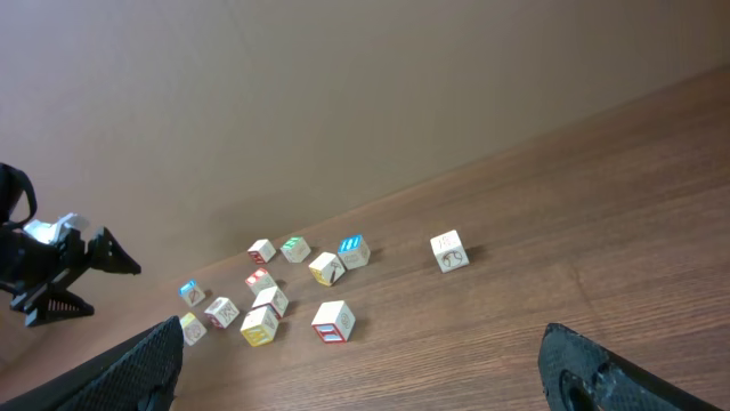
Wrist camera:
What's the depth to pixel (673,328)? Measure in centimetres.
24.2
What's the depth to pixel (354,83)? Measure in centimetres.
56.9
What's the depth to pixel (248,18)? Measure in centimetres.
54.4
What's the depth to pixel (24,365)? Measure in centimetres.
76.2
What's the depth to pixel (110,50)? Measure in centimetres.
58.3
